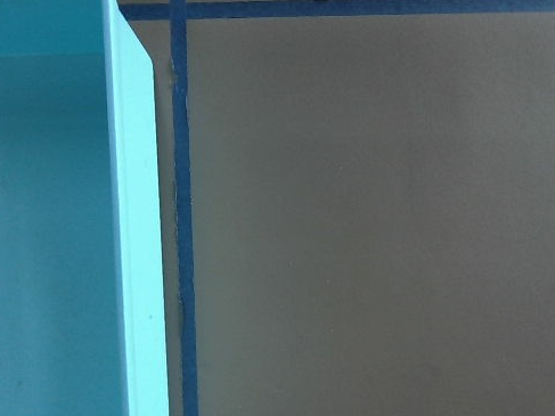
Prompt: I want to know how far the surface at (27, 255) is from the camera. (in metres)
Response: 0.346 metres

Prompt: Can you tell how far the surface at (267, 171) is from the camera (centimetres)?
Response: 34.1 centimetres

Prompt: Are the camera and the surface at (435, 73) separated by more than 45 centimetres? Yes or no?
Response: no

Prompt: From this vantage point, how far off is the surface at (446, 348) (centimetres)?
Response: 34.2 centimetres

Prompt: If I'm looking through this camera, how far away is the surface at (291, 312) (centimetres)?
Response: 34.4 centimetres

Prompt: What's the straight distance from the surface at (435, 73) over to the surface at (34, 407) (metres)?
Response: 0.340 metres

